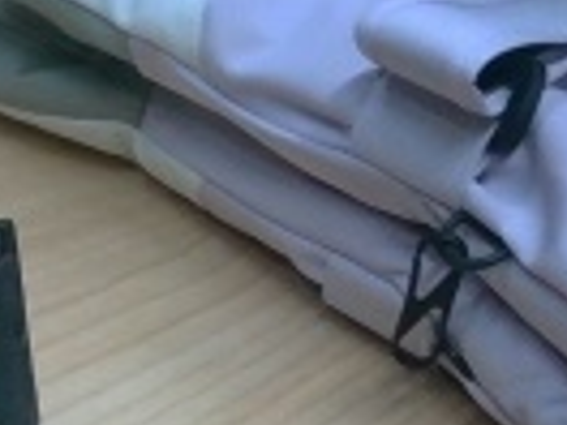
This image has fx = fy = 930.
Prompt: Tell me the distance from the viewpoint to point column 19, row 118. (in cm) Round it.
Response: Looks like 25 centimeters.

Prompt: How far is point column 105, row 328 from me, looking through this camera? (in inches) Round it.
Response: Point column 105, row 328 sits about 8 inches away.

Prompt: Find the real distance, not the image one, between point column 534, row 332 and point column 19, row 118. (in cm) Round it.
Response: About 15 centimeters, straight-line.

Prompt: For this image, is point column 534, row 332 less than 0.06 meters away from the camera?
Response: no

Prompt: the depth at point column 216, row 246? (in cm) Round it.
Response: 22 centimeters or so.

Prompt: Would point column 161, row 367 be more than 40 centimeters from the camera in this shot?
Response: no

